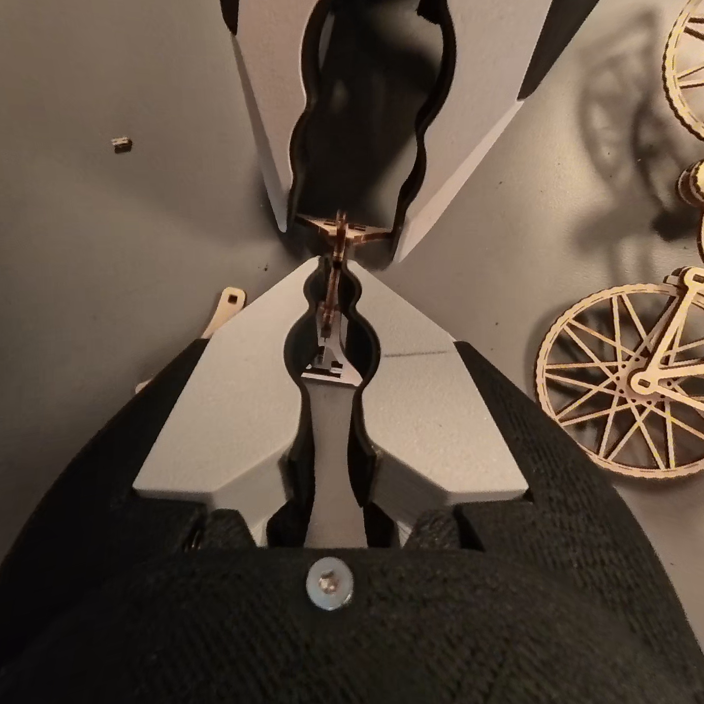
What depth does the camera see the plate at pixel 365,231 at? Around 14.2 centimeters.
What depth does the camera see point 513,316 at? Around 15.7 centimeters.
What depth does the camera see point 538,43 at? Around 9.3 centimeters.
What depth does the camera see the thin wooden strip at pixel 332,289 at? Around 13.5 centimeters.
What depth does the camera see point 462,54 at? Around 9.5 centimeters.
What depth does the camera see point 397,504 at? Around 7.6 centimeters.
